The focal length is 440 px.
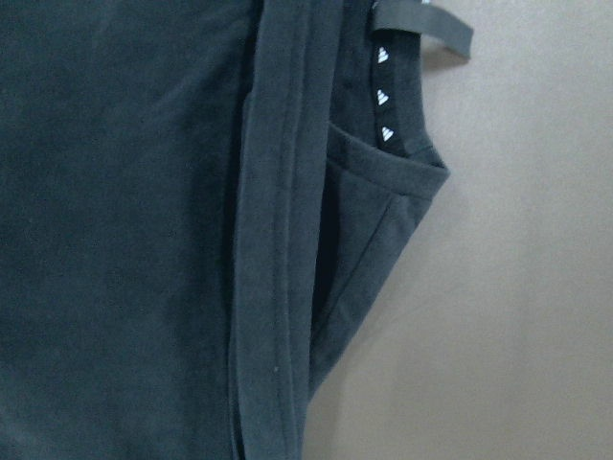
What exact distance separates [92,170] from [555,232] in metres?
0.213

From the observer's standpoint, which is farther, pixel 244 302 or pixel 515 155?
pixel 515 155

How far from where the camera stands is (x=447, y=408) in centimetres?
19.3

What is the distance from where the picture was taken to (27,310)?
177 mm

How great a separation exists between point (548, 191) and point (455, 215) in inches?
1.82

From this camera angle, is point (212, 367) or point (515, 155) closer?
point (212, 367)

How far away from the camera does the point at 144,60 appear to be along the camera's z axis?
20.7cm

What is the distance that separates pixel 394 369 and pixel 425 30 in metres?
0.154

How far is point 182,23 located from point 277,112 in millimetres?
64

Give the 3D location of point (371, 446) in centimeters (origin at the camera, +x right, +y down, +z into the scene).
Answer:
(2.7, 9.3, 18.9)

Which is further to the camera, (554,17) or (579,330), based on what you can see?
(554,17)

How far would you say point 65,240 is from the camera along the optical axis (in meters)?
0.187

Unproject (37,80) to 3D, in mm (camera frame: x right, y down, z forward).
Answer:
(-125, -69, 204)

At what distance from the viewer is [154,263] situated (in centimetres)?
18.8

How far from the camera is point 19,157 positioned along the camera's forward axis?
0.643 ft

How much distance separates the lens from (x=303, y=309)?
188 millimetres

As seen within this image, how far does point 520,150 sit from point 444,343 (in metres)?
0.098

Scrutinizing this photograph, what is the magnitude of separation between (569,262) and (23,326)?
9.31 inches

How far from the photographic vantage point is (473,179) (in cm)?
20.9

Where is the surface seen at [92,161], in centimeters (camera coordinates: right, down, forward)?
(-9.6, -3.0, 19.7)

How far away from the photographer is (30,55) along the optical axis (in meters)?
0.206
